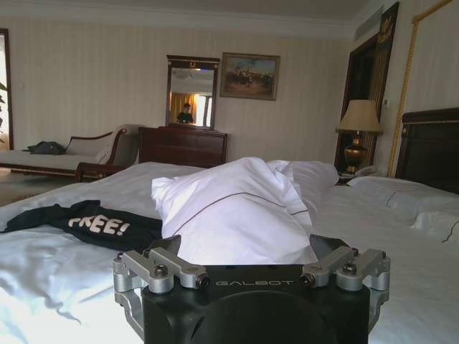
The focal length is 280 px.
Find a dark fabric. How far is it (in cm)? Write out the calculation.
Location: (48, 148)
Opposite edges: (27, 147), (63, 147)
Span in pixels = 63 - 27 = 36 px
Actual span ~ 47.5 cm
Distance = focal length * actual span / span in pixels = 280 * 47.5 / 36 = 369.4 cm
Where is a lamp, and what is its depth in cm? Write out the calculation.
Location: (361, 118)
Opposite edges: (345, 159), (373, 101)
Span in pixels = sqrt((373 - 345)**2 + (159 - 101)**2) = 64 px
Actual span ~ 58.4 cm
Distance = focal length * actual span / span in pixels = 280 * 58.4 / 64 = 255.5 cm
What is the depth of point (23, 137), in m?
4.152
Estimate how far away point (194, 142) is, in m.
3.610
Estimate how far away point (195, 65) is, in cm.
383.2
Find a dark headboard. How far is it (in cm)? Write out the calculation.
Location: (177, 145)
Opposite edges: (140, 142), (226, 149)
Span in pixels = sqrt((226 - 140)**2 + (149 - 142)**2) = 86 px
Actual span ~ 111.3 cm
Distance = focal length * actual span / span in pixels = 280 * 111.3 / 86 = 362.4 cm
